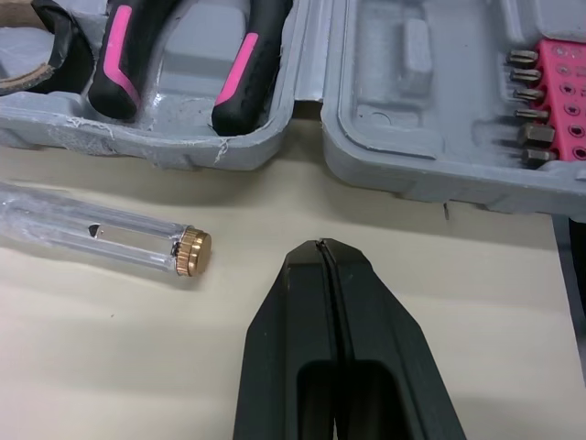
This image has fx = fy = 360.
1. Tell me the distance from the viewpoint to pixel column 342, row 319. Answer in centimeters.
~6.3 centimeters.
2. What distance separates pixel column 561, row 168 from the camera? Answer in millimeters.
~97 millimeters.
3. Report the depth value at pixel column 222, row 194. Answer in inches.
~4.6 inches.
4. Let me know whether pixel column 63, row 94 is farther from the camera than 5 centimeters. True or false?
True.
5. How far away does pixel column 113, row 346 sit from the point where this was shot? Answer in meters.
~0.097 meters.
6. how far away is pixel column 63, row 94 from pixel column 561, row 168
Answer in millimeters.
~143 millimeters.
